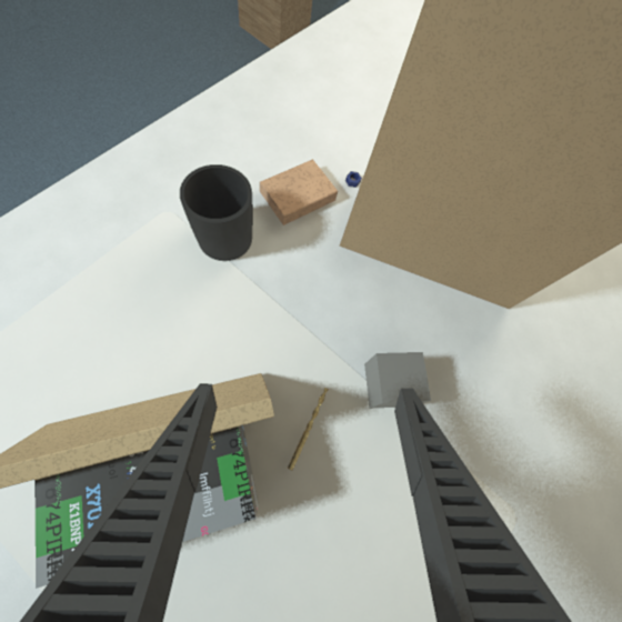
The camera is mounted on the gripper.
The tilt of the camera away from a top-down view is 22°.
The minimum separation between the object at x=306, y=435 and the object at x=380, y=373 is 3 centimeters.
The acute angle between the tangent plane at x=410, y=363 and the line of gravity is 90°.
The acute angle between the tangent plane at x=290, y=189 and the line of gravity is 90°.
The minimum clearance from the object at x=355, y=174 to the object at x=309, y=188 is 2 centimeters.
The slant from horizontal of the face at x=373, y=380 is 90°.
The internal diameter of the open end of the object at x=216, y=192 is 4 centimeters.
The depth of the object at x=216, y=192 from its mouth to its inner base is 5 centimeters.
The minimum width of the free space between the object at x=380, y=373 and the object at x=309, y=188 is 14 centimeters.
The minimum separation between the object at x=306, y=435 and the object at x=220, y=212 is 12 centimeters.
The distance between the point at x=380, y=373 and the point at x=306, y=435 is 7 centimeters.
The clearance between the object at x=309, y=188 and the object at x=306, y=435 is 14 centimeters.
